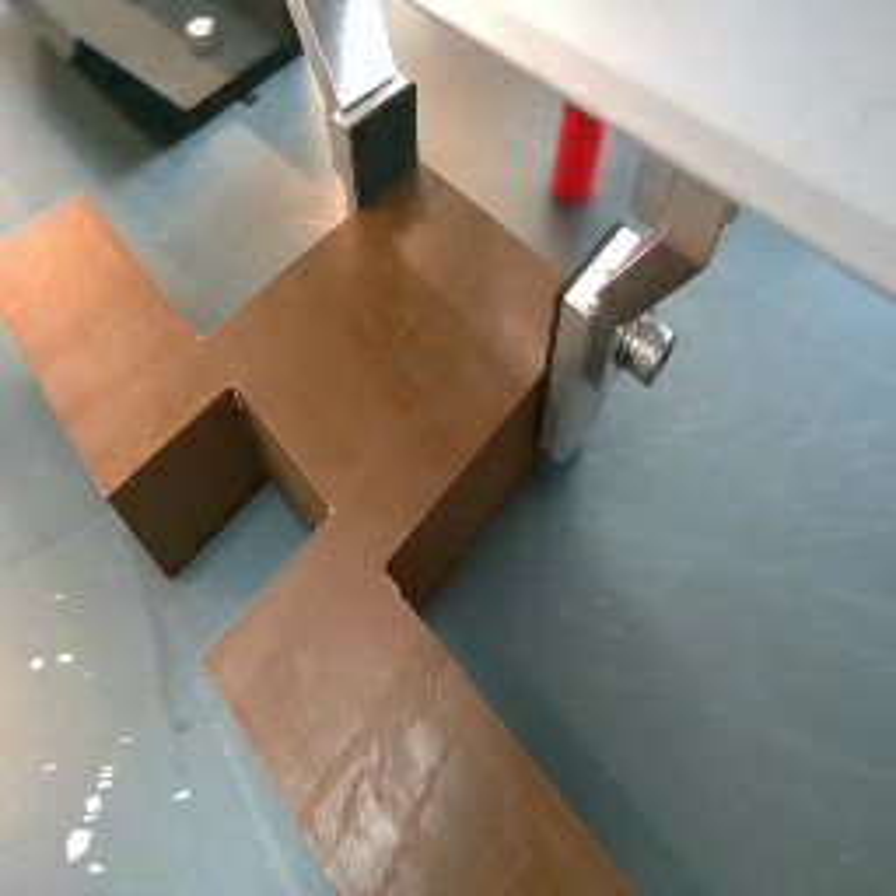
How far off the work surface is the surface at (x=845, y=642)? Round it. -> 0 centimeters.
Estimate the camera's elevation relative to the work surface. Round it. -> 12 centimeters.
